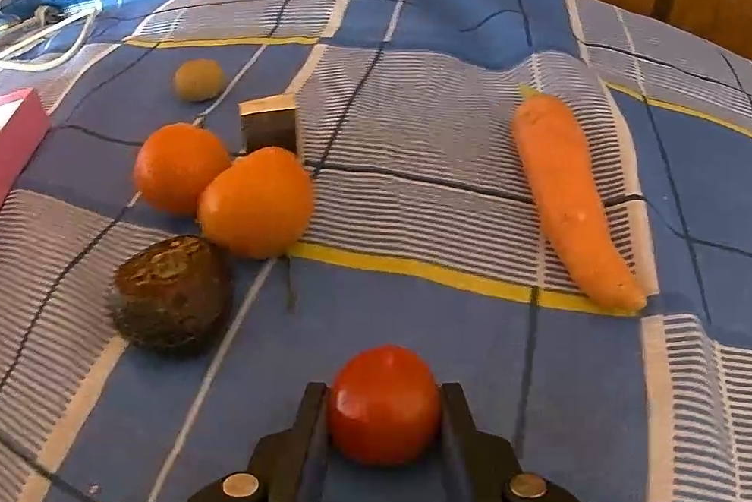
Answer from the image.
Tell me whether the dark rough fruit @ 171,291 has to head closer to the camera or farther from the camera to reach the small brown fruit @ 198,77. farther
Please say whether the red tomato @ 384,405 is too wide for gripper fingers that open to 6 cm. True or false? False
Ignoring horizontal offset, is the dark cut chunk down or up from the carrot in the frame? up
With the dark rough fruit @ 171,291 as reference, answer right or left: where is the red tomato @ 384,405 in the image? right
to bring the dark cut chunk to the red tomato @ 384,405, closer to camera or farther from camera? closer
